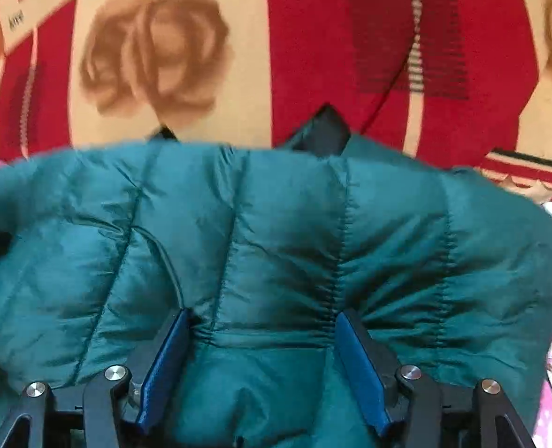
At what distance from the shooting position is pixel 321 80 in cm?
21.8

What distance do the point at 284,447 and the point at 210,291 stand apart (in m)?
0.066

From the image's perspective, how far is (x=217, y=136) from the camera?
252 millimetres

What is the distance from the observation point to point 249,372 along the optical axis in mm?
93

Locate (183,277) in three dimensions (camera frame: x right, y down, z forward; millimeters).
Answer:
(-38, 22, 112)

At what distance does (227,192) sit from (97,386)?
0.094 m

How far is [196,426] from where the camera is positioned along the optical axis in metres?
0.078

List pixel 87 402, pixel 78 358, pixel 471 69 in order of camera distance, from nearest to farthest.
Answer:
1. pixel 87 402
2. pixel 78 358
3. pixel 471 69

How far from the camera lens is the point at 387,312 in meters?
0.109

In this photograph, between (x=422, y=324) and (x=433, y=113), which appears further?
(x=433, y=113)

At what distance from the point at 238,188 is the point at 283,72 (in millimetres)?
149

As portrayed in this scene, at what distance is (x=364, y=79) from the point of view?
0.210m

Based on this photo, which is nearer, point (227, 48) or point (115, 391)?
point (115, 391)

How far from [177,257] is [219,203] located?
0.097 feet

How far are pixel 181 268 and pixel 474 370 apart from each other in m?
0.132

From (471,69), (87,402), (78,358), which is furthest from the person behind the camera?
(471,69)

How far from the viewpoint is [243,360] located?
0.097 metres

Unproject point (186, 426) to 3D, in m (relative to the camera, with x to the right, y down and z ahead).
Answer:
(-0.030, 0.069, 0.078)

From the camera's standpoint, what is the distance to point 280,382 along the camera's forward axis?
0.091 metres

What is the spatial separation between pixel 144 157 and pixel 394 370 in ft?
0.477

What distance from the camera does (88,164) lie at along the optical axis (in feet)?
0.458

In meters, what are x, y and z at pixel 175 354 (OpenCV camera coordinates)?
(-0.034, 0.045, 0.088)

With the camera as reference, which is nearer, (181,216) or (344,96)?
(181,216)
